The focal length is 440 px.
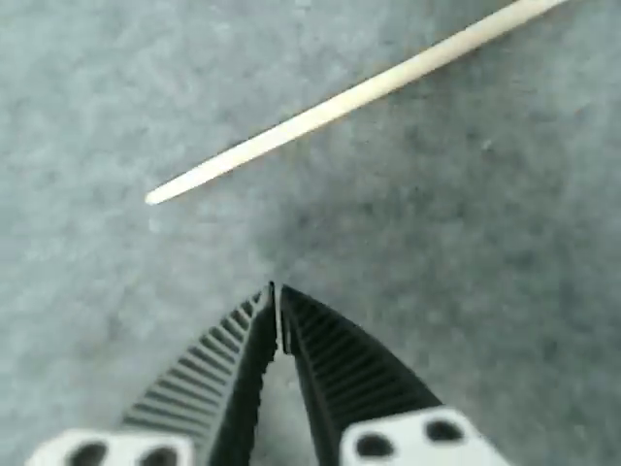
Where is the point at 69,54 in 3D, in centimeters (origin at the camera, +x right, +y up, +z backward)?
(-8.5, 6.4, -15.7)

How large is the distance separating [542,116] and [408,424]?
94mm

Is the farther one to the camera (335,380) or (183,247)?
(183,247)

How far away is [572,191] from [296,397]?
99 mm

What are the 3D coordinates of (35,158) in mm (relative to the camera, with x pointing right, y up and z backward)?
(-99, 27, -159)

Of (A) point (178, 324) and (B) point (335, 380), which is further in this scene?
(A) point (178, 324)

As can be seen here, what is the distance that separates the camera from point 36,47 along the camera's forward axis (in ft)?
0.524

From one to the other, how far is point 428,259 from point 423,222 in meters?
0.011

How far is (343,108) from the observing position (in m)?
0.134

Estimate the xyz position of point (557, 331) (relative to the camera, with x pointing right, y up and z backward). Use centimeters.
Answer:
(6.8, -2.7, -12.1)

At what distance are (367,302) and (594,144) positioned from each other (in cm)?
7.6

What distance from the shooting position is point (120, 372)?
0.496 ft

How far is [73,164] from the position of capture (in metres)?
0.156

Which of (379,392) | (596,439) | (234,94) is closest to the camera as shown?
(379,392)

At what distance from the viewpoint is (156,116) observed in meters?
0.149

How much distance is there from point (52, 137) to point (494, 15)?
150 millimetres

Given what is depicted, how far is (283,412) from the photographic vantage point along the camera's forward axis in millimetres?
134

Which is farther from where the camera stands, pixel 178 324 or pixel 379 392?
pixel 178 324

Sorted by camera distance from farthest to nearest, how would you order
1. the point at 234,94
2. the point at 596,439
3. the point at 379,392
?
the point at 234,94
the point at 596,439
the point at 379,392

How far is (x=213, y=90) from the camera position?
0.475ft

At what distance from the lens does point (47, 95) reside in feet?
0.520

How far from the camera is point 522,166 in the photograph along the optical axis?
123 mm

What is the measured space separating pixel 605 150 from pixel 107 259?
158 mm
